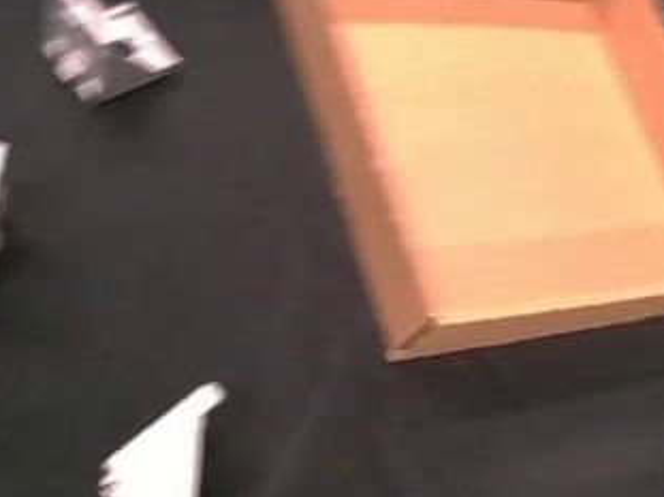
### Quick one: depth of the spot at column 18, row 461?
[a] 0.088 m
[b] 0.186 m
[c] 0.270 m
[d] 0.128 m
c

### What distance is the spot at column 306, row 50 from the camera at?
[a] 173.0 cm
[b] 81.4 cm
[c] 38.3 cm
c

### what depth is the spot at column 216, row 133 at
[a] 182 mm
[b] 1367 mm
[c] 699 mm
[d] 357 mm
d

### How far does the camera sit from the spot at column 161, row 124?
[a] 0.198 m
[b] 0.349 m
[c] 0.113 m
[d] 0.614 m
b

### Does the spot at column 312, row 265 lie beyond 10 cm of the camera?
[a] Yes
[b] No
a

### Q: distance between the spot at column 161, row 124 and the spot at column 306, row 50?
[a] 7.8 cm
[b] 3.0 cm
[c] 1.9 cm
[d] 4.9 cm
a

